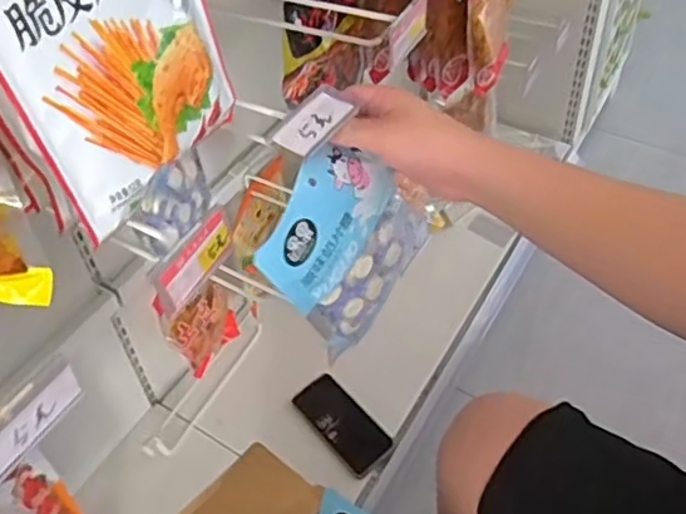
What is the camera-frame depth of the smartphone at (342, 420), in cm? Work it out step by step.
Edges: (309, 383), (380, 463)
True size across the line of sight ≈ 16.1 cm
Size in pixels = √((380 − 309)² + (463 − 383)²) = 107 px
Focal length ≈ 710 px
Distance from the camera = focal length × true size / size in pixels = 710 × 16.1 / 107 = 106.8 cm
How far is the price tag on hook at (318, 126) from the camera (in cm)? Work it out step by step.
Edges: (284, 150), (341, 92)
True size across the line of sight ≈ 6.6 cm
Size in pixels = √((341 − 284)² + (150 − 92)²) = 81 px
Distance from the camera = focal length × true size / size in pixels = 710 × 6.6 / 81 = 57.9 cm
